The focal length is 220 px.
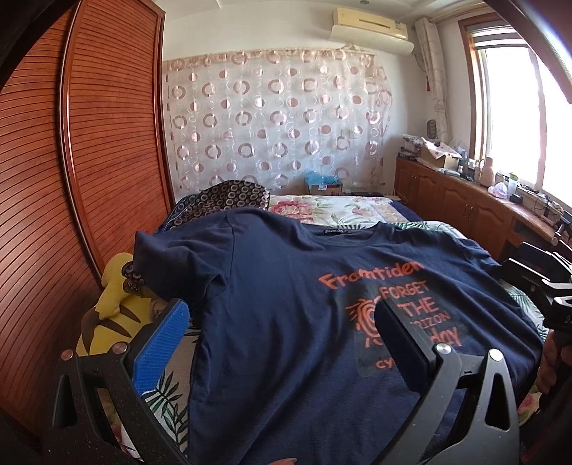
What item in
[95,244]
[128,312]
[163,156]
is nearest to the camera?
[128,312]

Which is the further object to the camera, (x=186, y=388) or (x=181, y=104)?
(x=181, y=104)

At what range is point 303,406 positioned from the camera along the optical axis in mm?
157

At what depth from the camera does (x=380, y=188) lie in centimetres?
209.6

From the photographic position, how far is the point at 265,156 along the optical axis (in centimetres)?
194.9

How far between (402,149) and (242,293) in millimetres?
2295

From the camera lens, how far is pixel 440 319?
23.2cm

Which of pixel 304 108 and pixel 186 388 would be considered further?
pixel 304 108

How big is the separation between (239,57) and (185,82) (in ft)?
1.84

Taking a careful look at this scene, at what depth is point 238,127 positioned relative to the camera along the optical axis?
1.81m

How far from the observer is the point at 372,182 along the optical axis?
2068 mm

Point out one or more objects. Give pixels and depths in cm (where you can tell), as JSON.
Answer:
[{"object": "navy T-shirt", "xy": [279, 272], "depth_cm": 33.1}, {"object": "slatted wooden wardrobe", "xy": [107, 150], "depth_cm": 58.9}, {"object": "dark ring-patterned pillow", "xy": [229, 200]}, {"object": "plush toy", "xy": [111, 315], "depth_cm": 33.5}]

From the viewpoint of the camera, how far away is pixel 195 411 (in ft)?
0.48

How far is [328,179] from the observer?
1.98 meters

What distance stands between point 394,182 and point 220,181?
70.79 inches

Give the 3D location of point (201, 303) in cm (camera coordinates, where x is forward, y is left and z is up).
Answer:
(22.9, 8.9, -7.0)

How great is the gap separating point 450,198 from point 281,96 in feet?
5.48

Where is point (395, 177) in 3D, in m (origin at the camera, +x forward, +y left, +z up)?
(2.047, -1.209, 0.667)
